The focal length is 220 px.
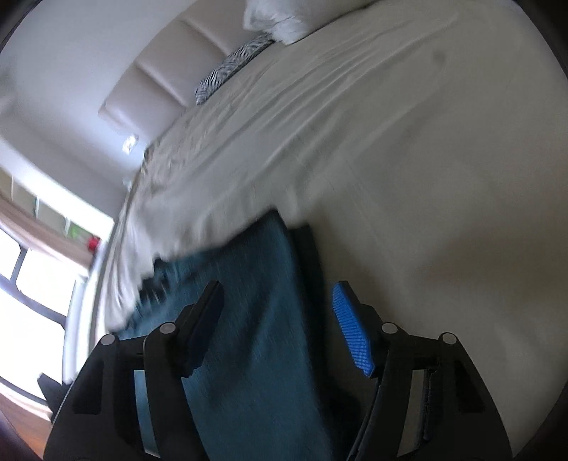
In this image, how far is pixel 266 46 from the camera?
0.919 m

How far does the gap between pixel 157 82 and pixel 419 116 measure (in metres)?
1.677

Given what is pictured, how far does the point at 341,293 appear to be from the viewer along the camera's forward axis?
0.330 ft

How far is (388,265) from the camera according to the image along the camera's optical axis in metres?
0.145

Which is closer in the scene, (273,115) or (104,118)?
(273,115)

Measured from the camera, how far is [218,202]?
0.336 metres

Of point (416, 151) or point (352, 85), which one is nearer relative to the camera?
point (416, 151)

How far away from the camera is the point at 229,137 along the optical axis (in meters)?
0.458

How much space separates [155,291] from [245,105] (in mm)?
492

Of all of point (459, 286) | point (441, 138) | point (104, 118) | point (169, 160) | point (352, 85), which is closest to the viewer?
point (459, 286)

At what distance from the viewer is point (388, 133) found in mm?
196

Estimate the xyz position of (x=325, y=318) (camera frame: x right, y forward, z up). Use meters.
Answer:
(0.035, 0.154, -0.069)

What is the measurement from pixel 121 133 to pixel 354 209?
200.3 centimetres

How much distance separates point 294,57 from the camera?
0.521m

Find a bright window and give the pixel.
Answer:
(32, 284)

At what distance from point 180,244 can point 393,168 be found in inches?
13.13

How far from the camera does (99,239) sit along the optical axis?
174.3 centimetres

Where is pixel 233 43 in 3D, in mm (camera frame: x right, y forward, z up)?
(-300, 1062, 1218)
